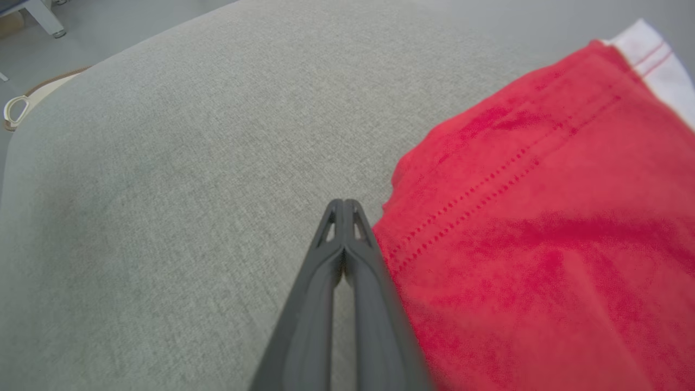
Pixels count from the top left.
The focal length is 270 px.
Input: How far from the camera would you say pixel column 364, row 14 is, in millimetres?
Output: Maybe 296 millimetres.
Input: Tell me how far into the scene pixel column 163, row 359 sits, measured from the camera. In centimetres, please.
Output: Roughly 11.6 centimetres from the viewpoint.
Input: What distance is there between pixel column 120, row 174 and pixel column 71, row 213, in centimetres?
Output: The distance is about 4.0 centimetres.
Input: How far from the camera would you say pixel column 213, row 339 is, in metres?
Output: Looks like 0.117 metres.
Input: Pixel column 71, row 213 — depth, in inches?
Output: 6.7 inches.
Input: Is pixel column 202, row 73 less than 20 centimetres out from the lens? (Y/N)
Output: N
